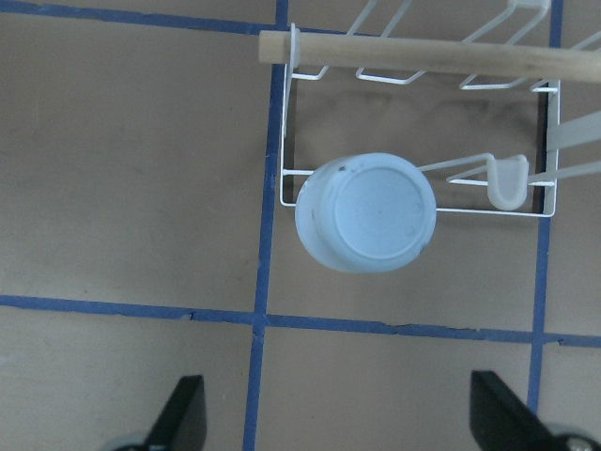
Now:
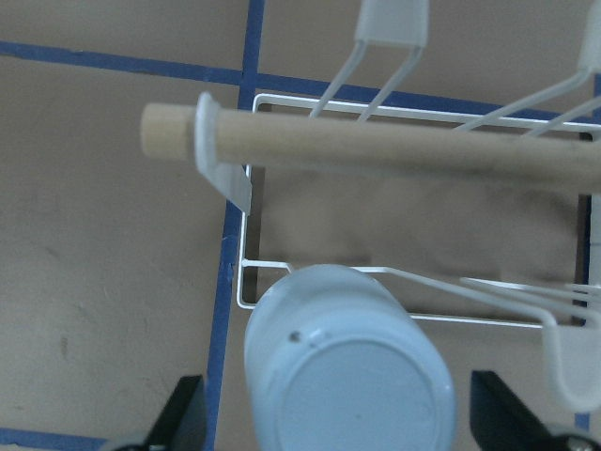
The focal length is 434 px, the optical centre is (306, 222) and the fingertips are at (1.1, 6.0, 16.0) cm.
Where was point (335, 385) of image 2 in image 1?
[366, 193]
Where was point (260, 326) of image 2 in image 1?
[316, 176]
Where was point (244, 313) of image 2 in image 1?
[285, 210]
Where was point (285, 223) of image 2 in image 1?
[313, 142]
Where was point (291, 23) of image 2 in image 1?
out of view
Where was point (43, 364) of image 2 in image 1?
[136, 253]
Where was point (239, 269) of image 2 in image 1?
[281, 176]
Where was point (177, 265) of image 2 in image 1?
[233, 177]
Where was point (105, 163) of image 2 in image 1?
[173, 100]
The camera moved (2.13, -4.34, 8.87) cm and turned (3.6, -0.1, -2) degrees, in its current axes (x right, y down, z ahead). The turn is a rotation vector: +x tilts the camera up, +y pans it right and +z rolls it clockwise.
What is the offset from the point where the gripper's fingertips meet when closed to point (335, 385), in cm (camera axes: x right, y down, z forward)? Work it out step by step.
Same point in image 1: (366, 193)
Lens distortion: small
Corrected for the turn = (366, 193) rotated by (-3.6, 0.1, 2) degrees = (367, 222)
Parallax in y = 222 - 385 = -163 px
Pixels from centre = 222 - 222 = 0 px
Depth = (focal length * move down - pixels from centre * move ahead) / parallax = (434 * (-4.34) - 0 * 8.87) / (-163) = (-1883.56 - 0) / (-163) = -1883.56 / (-163) = 11.6 cm
Right of the camera = (x - centre x) * depth / focal length = (335 - 306) * 11.6 / 434 = 0.8 cm
Down from the camera = (y - centre y) * depth / focal length = (385 - 222) * 11.6 / 434 = 4.4 cm
From the fingertips = (right, down, depth) - fingertips = (0.8, 4.4, 11.6) - (1.1, 6.0, 16.0) = (-0.3, -1.6, -4.4) cm
If I closed now, would that point be between the fingertips? no
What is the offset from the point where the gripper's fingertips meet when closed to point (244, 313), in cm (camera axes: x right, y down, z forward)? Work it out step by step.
Same point in image 1: (285, 210)
Lens distortion: small
Corrected for the turn = (285, 210) rotated by (-3.6, 0.1, 2) degrees = (286, 237)
Parallax in y = 237 - 313 = -76 px
Pixels from centre = 237 - 222 = 15 px
Depth = (focal length * move down - pixels from centre * move ahead) / parallax = (434 * (-4.34) - 15 * 8.87) / (-76) = (-1883.56 - 133.05) / (-76) = -2016.61 / (-76) = 26.5 cm
Right of the camera = (x - centre x) * depth / focal length = (244 - 306) * 26.5 / 434 = -3.8 cm
Down from the camera = (y - centre y) * depth / focal length = (313 - 222) * 26.5 / 434 = 5.6 cm
From the fingertips = (right, down, depth) - fingertips = (-3.8, 5.6, 26.5) - (1.1, 6.0, 16.0) = (-4.9, -0.4, 10.5) cm
If I closed now, would that point be between the fingertips? no
